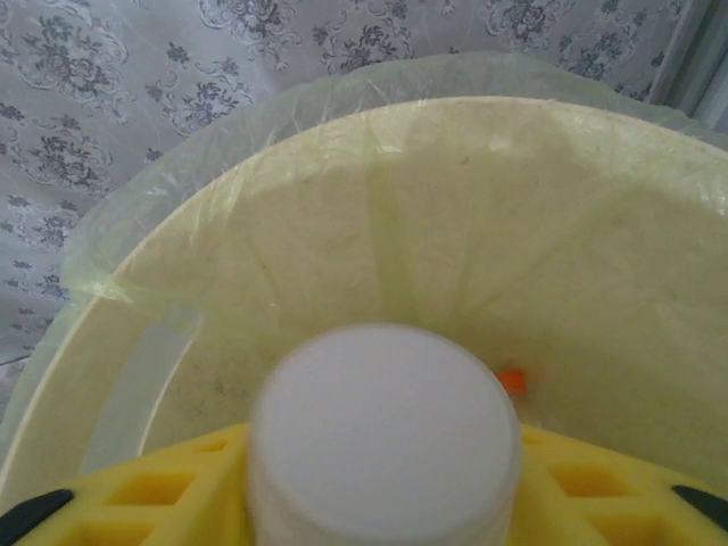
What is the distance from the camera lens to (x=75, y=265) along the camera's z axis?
157 millimetres

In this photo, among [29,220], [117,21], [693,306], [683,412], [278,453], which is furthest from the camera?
[29,220]

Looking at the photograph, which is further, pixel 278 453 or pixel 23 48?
pixel 23 48

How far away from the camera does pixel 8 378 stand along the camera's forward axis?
521 millimetres

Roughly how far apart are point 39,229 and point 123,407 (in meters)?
0.280

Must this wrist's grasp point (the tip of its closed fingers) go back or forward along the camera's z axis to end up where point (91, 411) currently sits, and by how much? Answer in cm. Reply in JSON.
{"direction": "forward", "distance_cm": 6.5}

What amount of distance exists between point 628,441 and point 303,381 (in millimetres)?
276

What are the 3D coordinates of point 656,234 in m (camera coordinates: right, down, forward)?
(0.112, -0.015, 0.170)

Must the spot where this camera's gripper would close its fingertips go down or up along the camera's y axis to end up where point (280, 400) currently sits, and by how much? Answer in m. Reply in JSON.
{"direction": "up", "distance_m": 0.016}

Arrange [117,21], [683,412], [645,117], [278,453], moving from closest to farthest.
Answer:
[278,453] → [645,117] → [683,412] → [117,21]

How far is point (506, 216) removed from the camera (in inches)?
8.38

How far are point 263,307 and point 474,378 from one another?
172 mm

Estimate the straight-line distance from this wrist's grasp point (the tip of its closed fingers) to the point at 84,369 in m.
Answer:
0.117

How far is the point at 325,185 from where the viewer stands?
0.200 metres

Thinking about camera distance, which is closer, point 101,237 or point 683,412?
point 101,237

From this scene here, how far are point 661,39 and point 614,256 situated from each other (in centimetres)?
26.2

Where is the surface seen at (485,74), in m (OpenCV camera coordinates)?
(0.046, -0.076, 0.169)

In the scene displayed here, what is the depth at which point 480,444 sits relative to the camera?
63 mm

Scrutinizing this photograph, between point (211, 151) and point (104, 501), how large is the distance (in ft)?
0.468

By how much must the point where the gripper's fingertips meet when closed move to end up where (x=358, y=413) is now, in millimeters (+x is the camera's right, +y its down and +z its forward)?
(-2, -15, -28)

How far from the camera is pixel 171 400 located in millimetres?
201

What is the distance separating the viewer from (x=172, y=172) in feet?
0.566

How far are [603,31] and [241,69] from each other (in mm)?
265

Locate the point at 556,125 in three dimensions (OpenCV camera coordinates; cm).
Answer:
(7.0, -5.5, 16.3)

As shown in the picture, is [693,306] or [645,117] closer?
[645,117]

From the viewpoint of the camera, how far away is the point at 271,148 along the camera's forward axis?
177 millimetres

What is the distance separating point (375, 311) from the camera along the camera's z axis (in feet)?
0.981
